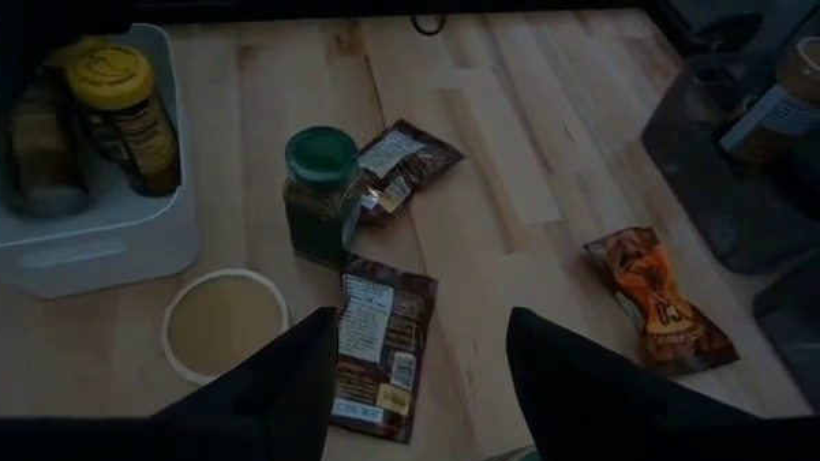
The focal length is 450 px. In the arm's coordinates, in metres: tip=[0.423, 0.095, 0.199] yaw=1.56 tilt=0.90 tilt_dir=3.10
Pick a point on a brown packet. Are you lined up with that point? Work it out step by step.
Brown packet: at (382, 347)
Spot straight below the gripper: (388, 441)
Offset right in the image ~ -0.005 m
Offset up in the image ~ 0.060 m
Image right, in the arm's axes = (cos(yaw), sin(yaw)) = (cos(1.56), sin(1.56)) = (0.011, 1.000)
Image up, in the arm's axes = (-sin(yaw), cos(yaw)) = (-1.000, 0.011)
Move = offset right * image right + offset up * image up = -0.005 * (0.011, 1.000) + 0.060 * (-1.000, 0.011) = (-0.060, -0.004) m
Target = tip + move = (0.423, 0.095) + (-0.060, -0.004) = (0.363, 0.091) m
Distance to move = sqrt((-0.060)**2 + (-0.004)**2) = 0.060 m
Lined up (within 0.02 m)? 0.060 >= 0.02, so no
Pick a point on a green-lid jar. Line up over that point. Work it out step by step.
Green-lid jar: at (321, 191)
Spot straight below the gripper: (388, 441)
Offset right in the image ~ -0.045 m
Offset up in the image ~ 0.129 m
Image right, in the arm's axes = (cos(yaw), sin(yaw)) = (cos(1.56), sin(1.56)) = (0.011, 1.000)
Image up, in the arm's axes = (-sin(yaw), cos(yaw)) = (-1.000, 0.011)
Move = offset right * image right + offset up * image up = -0.045 * (0.011, 1.000) + 0.129 * (-1.000, 0.011) = (-0.129, -0.044) m
Target = tip + move = (0.423, 0.095) + (-0.129, -0.044) = (0.294, 0.051) m
Distance to move = sqrt((-0.129)**2 + (-0.044)**2) = 0.136 m
Already lined up (within 0.02 m)? 0.136 >= 0.02, so no
